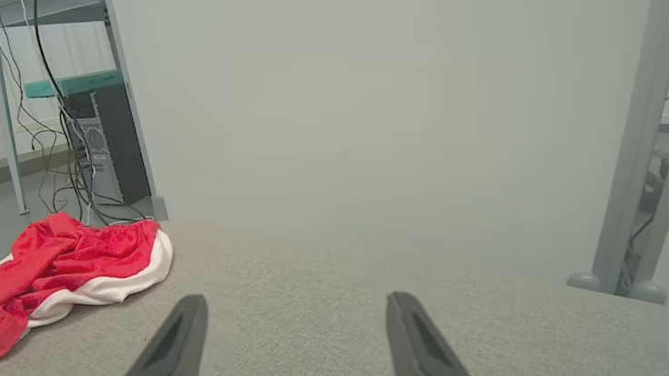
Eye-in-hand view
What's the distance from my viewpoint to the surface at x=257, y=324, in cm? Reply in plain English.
Maybe 30.8 centimetres.

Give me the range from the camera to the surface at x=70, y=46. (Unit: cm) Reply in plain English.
That's 207.8 centimetres.

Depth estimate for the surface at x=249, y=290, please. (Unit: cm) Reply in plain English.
Somewhere near 35.7 centimetres.

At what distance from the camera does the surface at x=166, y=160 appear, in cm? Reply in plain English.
The depth is 105.3 centimetres.

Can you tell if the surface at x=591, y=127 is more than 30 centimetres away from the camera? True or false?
True

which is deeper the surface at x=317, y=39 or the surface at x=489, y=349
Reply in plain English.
The surface at x=317, y=39 is the farther one.

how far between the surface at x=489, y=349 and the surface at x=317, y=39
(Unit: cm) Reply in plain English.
Just about 59.6 centimetres.

